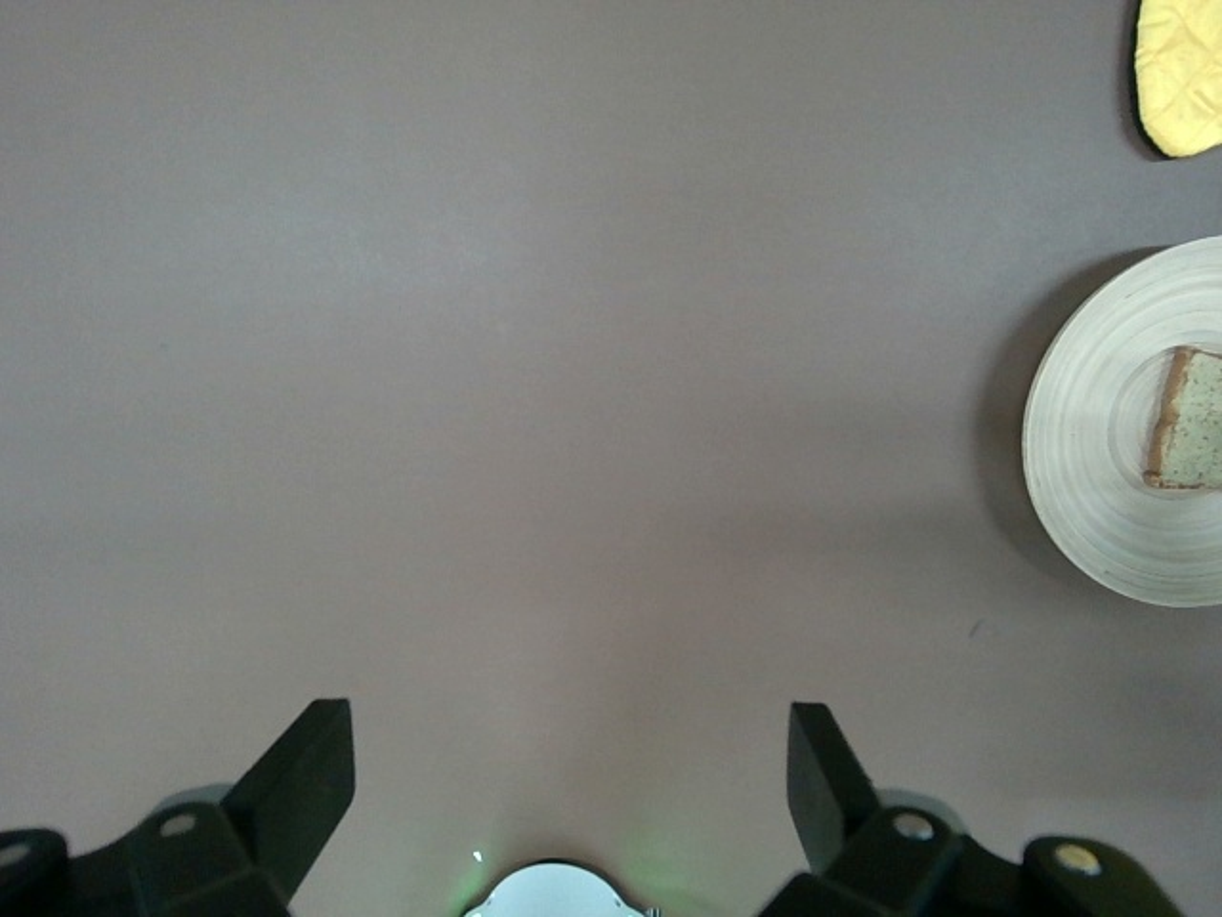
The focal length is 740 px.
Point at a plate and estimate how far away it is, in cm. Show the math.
Position in the image: (1148, 539)
Endpoints: (1121, 274), (1121, 593)
Span in pixels = 593 − 274 = 319 px
Actual span ≈ 26.3 cm
Depth = focal length × actual span ÷ span in pixels = 740 × 26.3 ÷ 319 = 61.0 cm
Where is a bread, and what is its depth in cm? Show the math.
Position in the image: (1186, 447)
Endpoints: (1182, 348), (1182, 488)
Span in pixels = 488 − 348 = 140 px
Actual span ≈ 11.7 cm
Depth = focal length × actual span ÷ span in pixels = 740 × 11.7 ÷ 140 = 61.8 cm
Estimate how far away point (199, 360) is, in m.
0.626
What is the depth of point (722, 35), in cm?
57.1
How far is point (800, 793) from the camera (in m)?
0.140
